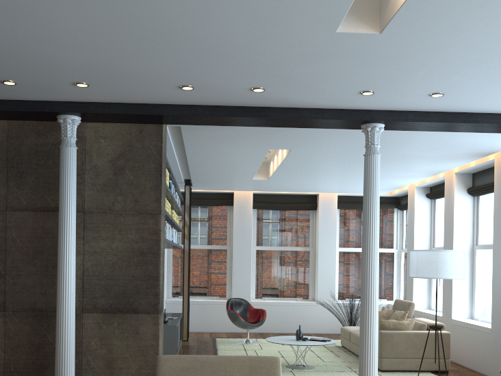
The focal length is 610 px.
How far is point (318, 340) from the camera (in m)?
8.790
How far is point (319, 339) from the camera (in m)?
8.812
